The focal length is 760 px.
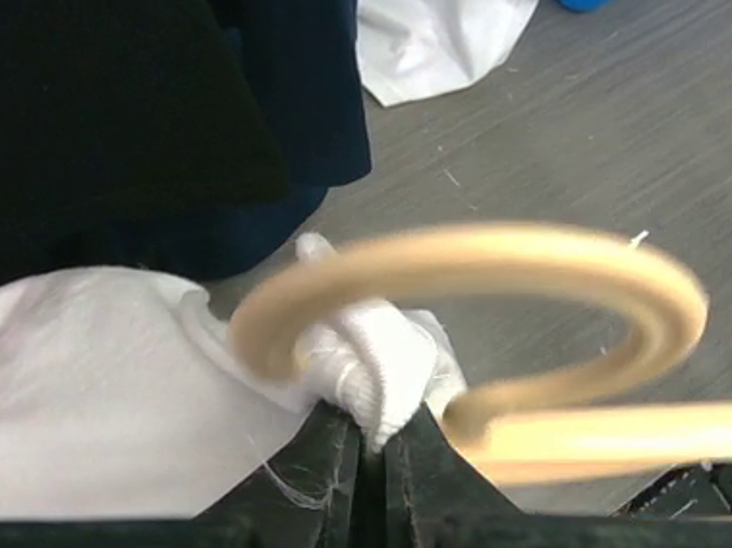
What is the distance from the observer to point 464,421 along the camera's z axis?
144 millimetres

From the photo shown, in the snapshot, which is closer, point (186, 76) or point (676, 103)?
point (186, 76)

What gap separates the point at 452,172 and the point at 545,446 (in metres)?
0.437

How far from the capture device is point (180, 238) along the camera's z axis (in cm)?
47.4

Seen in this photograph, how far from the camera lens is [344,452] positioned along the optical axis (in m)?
0.104

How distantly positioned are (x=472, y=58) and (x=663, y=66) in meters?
0.175

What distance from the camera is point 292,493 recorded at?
3.47 inches

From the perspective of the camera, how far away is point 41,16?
214mm

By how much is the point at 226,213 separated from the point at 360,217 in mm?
111

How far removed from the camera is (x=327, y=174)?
0.359 meters

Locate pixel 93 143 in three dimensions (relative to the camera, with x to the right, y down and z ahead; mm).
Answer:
(-97, -46, 274)

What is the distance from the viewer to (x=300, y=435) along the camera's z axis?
11.0 centimetres

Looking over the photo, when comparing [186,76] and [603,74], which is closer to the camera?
[186,76]

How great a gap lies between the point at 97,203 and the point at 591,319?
1.225 ft

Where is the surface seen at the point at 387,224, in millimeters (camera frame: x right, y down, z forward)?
(16, -35, 553)

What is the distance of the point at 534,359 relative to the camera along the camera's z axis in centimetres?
54.2

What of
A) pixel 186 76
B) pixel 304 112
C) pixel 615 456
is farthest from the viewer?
pixel 304 112

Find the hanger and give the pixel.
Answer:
(478, 253)
